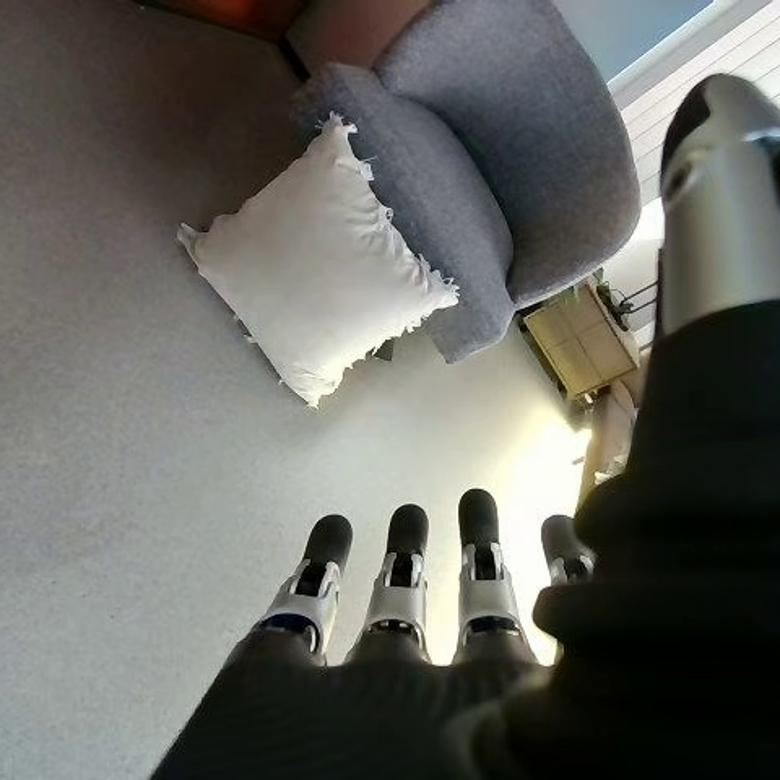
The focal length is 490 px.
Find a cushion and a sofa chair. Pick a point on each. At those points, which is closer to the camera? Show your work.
Cushion: pixel (319, 262), depth ≈ 84.5 cm
Sofa chair: pixel (478, 147), depth ≈ 132.3 cm
Depths: 84.5 < 132.3
Answer: cushion
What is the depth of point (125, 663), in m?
0.60
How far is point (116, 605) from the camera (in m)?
0.62
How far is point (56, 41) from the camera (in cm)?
85.6
